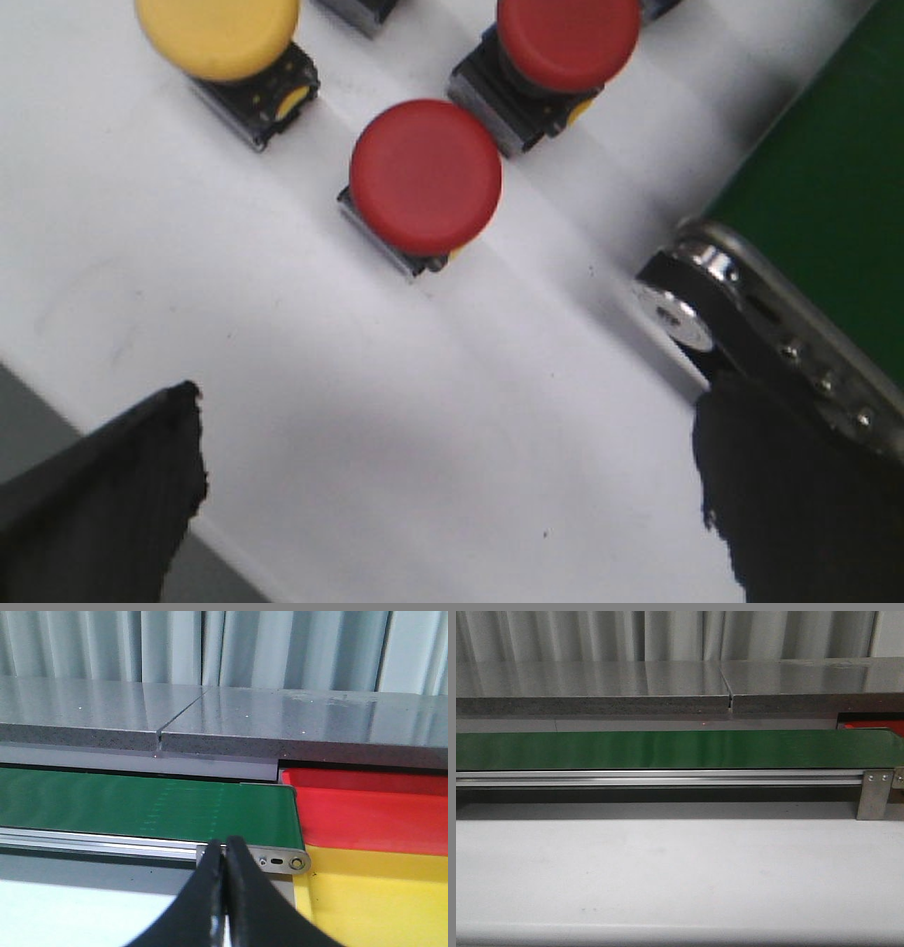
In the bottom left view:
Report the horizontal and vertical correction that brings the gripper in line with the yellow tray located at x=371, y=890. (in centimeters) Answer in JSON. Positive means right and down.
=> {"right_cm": 16.1, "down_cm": 18.8}
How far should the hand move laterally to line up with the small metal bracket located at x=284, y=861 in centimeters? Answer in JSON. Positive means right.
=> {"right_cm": 5.8}
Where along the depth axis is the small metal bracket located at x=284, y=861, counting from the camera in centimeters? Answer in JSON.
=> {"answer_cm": 34.2}
